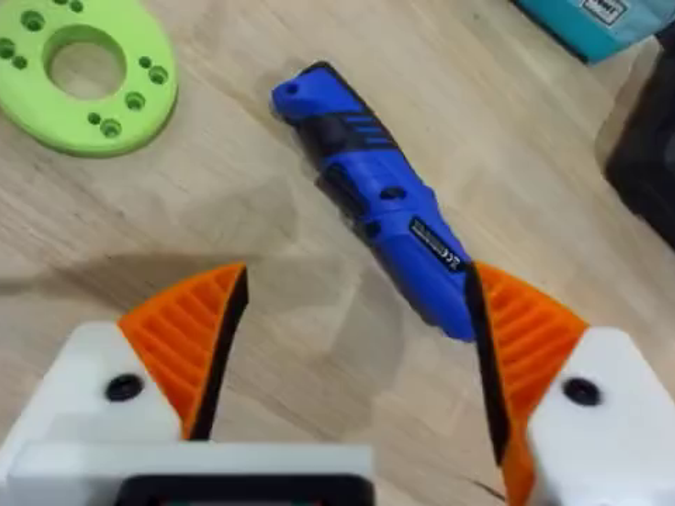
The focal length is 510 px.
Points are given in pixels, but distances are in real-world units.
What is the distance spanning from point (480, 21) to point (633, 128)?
16.7 centimetres

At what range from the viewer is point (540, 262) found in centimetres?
40.4

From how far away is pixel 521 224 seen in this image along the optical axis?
39.7 centimetres

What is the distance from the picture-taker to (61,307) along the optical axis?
27.0 cm

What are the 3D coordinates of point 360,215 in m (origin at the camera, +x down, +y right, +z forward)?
(-0.023, 0.014, 0.317)

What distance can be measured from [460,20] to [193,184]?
9.25 inches

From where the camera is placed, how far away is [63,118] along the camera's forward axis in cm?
25.4

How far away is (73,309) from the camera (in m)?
0.273

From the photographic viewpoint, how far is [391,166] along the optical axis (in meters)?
0.310

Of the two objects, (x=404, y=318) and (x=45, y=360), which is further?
(x=404, y=318)

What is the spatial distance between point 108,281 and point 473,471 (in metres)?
0.280

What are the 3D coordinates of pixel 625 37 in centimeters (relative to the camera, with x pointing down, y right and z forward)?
(-17.2, 22.9, 40.5)

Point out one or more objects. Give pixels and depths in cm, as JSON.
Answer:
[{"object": "blue screwdriver", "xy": [378, 198], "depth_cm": 30.7}, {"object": "teal box", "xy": [603, 21], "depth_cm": 39.5}]

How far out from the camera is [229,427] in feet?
0.999

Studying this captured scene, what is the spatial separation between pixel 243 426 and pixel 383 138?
192 mm

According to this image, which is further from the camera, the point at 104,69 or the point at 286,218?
the point at 286,218

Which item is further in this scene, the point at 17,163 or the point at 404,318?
the point at 404,318

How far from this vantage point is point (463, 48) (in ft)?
1.247
